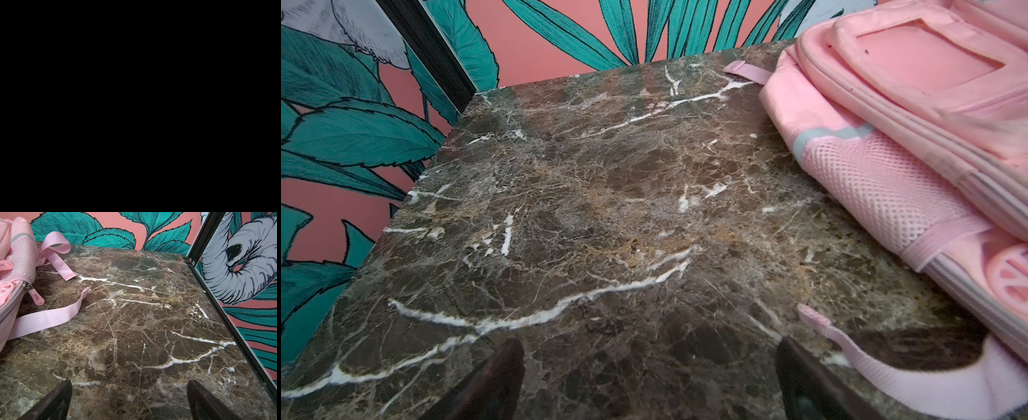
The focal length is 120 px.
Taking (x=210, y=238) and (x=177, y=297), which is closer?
(x=177, y=297)

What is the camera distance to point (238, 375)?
18.4 centimetres

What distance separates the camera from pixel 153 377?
0.157 meters

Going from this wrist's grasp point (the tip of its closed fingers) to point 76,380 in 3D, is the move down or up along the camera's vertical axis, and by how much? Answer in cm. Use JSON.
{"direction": "down", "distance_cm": 2.2}

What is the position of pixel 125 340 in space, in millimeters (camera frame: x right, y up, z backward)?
(-21, -36, -181)

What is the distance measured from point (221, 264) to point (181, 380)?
1.110 ft

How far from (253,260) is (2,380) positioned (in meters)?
0.474

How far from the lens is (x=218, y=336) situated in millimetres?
221

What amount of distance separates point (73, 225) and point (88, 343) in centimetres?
34.4

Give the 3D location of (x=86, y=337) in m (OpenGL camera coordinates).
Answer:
(-0.079, -0.032, -0.171)

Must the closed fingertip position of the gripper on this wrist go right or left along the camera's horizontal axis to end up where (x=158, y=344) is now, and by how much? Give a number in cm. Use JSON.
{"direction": "right", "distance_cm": 4.1}

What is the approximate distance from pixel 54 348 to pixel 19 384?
0.051 m

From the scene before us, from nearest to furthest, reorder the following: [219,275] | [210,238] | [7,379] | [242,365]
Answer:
[7,379], [242,365], [219,275], [210,238]

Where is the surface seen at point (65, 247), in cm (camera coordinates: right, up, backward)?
(-17.0, 15.0, -26.1)

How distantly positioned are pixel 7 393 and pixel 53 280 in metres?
0.190

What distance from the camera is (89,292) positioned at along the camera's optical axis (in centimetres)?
22.6

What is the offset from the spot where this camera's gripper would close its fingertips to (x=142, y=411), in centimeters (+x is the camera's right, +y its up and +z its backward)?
(1.3, -5.0, -4.0)

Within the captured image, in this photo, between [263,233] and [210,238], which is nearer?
[263,233]

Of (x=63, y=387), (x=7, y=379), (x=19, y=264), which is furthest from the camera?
(x=19, y=264)

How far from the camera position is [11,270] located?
159 millimetres

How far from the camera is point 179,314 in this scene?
0.236m

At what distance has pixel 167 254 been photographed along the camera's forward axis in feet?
1.246

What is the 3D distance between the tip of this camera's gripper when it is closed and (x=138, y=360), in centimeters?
7.5

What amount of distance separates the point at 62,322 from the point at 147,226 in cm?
35.8

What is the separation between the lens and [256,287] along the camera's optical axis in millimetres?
272

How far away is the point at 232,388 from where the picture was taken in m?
0.171

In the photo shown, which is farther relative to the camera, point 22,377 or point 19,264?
point 19,264
